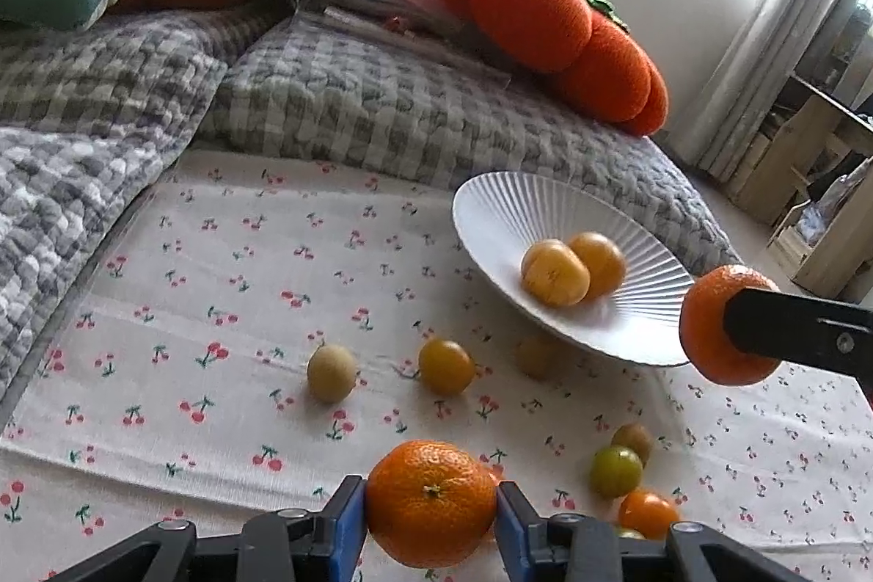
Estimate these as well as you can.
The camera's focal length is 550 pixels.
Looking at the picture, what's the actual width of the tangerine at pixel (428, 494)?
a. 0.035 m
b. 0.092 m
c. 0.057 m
a
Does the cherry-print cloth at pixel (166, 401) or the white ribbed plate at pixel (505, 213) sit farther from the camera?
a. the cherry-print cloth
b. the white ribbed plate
b
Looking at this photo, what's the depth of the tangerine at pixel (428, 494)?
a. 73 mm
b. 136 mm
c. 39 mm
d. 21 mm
b
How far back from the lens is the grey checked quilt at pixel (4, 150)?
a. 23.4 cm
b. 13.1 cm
a
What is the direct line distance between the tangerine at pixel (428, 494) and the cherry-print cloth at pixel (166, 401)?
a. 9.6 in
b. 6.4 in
b
